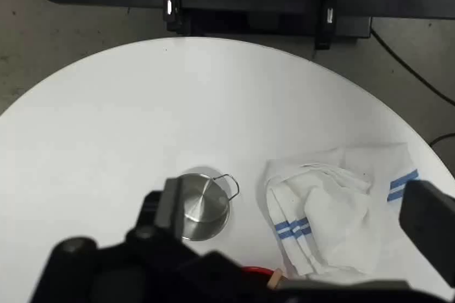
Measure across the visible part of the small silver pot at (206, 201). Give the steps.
Real size ≈ 8.9 cm
Opposite edges: (209, 177), (211, 237)
Size in pixels = √((211 − 209)² + (237 − 177)²) = 60 px
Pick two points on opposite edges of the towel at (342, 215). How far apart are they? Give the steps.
Real size ≈ 16.9 cm
Opposite edges: (339, 147), (346, 271)
Size in pixels = √((346 − 339)² + (271 − 147)²) = 124 px
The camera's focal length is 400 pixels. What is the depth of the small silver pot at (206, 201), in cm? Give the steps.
Depth = focal length × real size / size in pixels = 400 × 8.9 / 60 = 59.3 cm
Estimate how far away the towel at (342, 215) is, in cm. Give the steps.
Depth = focal length × real size / size in pixels = 400 × 16.9 / 124 = 54.5 cm
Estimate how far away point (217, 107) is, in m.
0.591
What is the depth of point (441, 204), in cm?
13.7
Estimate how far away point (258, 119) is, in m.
0.584
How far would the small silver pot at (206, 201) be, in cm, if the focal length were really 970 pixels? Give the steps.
Depth = focal length × real size / size in pixels = 970 × 8.9 / 60 = 143.9 cm
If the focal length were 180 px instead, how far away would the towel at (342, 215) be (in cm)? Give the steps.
Depth = focal length × real size / size in pixels = 180 × 16.9 / 124 = 24.5 cm
